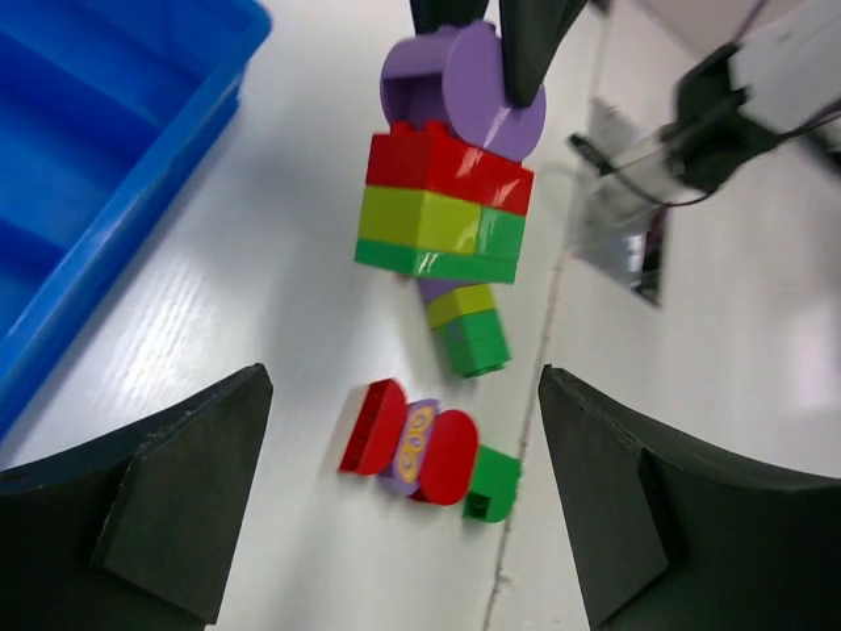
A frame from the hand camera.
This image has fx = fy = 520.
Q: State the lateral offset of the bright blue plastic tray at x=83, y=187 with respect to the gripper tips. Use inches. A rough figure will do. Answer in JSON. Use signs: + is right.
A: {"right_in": -8}
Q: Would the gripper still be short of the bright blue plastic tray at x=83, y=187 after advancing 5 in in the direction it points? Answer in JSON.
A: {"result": true}
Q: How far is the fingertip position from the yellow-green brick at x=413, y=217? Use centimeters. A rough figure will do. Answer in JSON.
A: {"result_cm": 6}
